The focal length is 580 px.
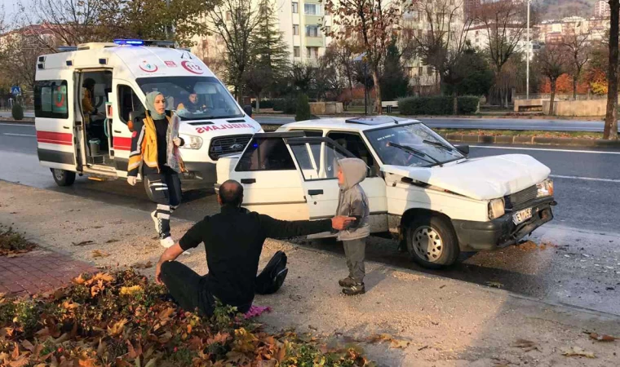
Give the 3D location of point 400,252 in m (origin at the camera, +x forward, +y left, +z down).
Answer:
(6.92, -1.09, 0.82)

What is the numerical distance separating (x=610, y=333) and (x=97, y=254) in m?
5.20

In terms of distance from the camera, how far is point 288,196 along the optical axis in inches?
262

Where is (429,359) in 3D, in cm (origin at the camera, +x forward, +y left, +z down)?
(394, -81, 120)

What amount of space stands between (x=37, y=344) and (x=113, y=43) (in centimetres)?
875

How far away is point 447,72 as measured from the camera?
4144cm

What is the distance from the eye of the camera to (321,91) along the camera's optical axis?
50.5 metres

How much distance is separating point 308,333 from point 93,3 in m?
22.1

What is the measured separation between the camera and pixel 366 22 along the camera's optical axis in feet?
64.8

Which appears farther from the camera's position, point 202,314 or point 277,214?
point 277,214

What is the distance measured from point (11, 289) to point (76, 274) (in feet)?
2.04

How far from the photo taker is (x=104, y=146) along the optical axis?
11875mm

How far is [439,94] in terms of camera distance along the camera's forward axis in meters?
46.6

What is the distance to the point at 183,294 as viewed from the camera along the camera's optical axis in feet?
14.3

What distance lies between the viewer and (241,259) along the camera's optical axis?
4.14m

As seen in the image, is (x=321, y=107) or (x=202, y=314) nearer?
(x=202, y=314)

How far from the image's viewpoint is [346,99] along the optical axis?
46875 mm

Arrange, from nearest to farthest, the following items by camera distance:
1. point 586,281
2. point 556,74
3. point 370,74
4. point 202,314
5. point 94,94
point 202,314
point 586,281
point 94,94
point 556,74
point 370,74

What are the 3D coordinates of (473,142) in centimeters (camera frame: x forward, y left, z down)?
(1891, -534, -135)

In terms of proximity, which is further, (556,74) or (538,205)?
(556,74)

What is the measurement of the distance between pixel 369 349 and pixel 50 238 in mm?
5088

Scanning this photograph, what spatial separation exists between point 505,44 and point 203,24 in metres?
31.2

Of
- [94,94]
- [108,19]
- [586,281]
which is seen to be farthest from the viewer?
[108,19]
